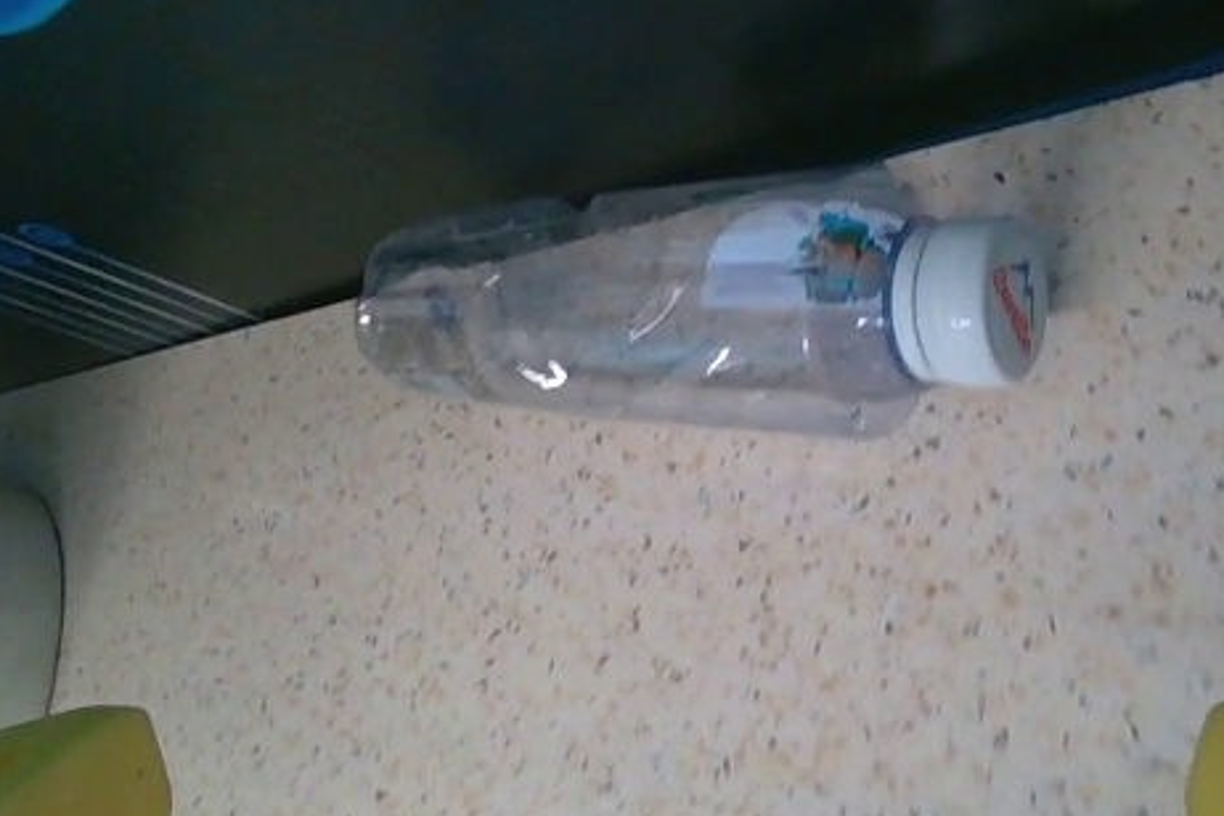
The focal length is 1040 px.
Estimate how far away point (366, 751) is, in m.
0.31
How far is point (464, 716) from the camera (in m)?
0.29
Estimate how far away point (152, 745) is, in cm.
9.1
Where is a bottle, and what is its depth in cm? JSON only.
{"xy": [798, 300], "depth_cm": 19.8}
